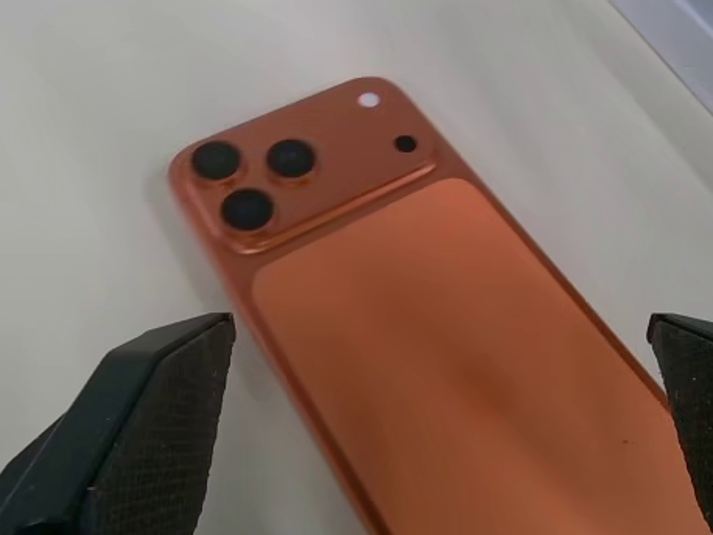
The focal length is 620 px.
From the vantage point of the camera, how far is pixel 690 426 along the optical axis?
87 mm

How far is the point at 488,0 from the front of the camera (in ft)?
0.786

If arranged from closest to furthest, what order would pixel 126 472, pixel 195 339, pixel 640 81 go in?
pixel 126 472
pixel 195 339
pixel 640 81

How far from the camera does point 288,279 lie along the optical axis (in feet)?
0.514

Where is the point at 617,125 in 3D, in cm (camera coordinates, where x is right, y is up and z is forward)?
(8.9, 4.9, 20.6)

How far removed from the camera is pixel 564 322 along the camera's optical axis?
0.493 feet

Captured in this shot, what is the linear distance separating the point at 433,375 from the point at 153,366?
8.0 centimetres

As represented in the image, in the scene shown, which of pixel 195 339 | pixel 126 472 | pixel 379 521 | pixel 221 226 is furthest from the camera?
pixel 221 226

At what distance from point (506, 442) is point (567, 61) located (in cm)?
15.3

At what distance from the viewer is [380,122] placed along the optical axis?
0.186 meters

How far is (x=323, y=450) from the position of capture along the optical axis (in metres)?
0.132

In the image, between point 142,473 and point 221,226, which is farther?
point 221,226

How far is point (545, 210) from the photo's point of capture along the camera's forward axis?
0.617 feet

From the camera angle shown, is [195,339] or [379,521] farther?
[379,521]

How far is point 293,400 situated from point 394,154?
0.079m

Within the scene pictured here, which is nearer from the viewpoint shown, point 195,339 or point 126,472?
point 126,472

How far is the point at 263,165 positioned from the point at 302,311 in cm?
4.8

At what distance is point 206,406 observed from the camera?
0.091 m

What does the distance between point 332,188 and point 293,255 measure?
0.024 m

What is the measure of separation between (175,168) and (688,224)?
0.155 m

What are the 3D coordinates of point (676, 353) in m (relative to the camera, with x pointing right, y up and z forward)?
(0.050, -0.013, 0.092)

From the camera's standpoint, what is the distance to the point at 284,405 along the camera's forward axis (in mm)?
153

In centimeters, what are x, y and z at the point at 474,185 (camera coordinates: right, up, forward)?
(3.4, 2.3, 17.6)
